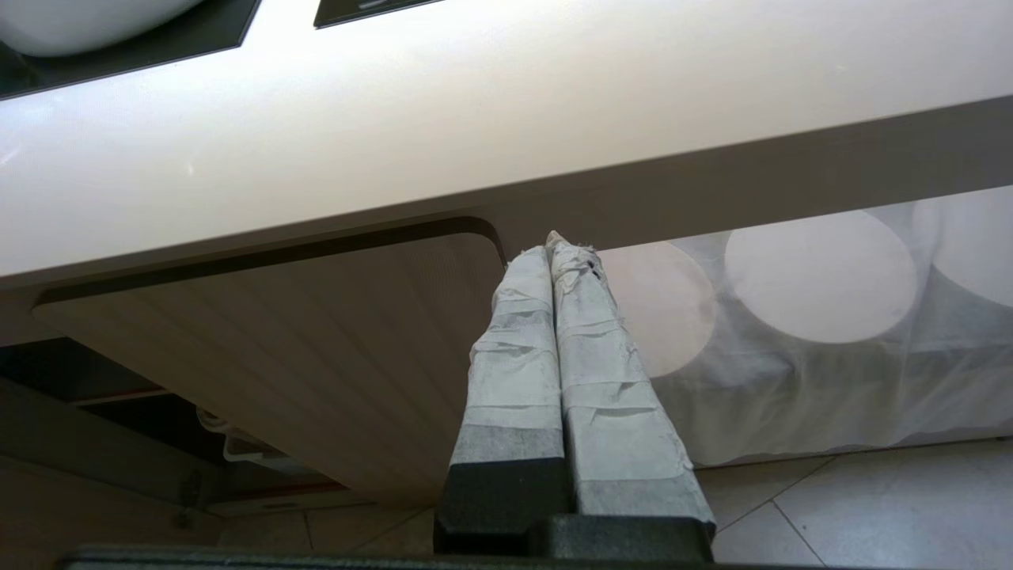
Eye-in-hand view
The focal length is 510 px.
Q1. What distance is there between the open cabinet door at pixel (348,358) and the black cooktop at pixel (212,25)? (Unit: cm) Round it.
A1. 41cm

